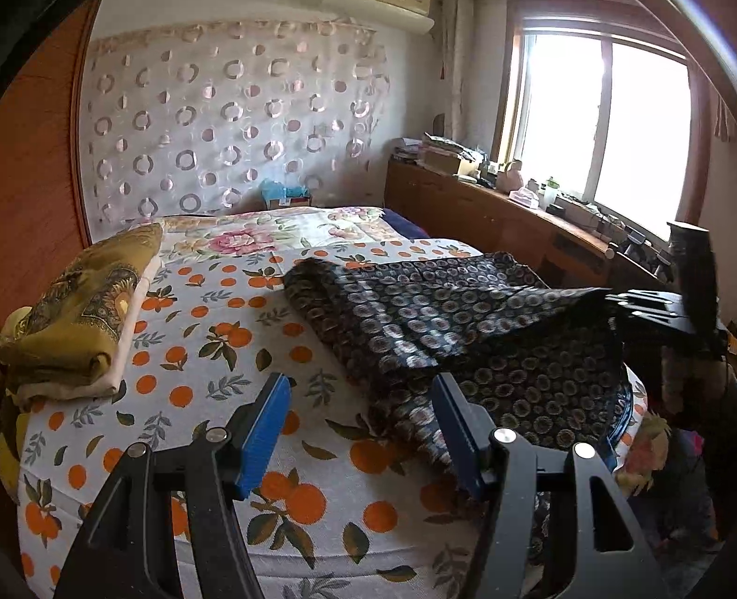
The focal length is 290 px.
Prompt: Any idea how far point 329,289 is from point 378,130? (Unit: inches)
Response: 85.5in

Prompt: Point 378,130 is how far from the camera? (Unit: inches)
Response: 78.9in

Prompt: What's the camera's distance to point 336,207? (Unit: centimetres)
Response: 218.6cm

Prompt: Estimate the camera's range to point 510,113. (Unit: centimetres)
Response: 158.1cm

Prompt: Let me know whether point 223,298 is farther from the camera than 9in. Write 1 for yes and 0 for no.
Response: 1

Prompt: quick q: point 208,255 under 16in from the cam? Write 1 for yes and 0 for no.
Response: 0

